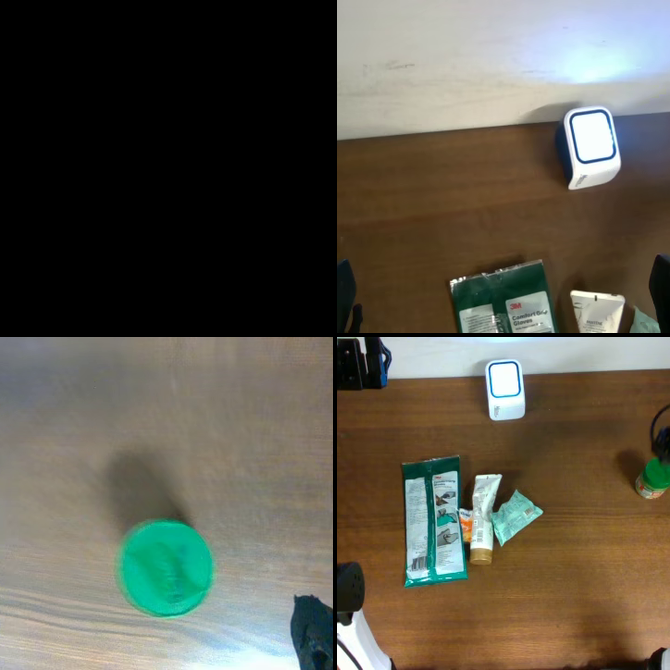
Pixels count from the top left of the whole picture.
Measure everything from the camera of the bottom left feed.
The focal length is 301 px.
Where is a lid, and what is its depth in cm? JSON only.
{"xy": [166, 567], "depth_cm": 20.4}
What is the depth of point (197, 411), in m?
0.29
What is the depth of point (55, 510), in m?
0.30
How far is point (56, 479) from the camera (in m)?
0.30
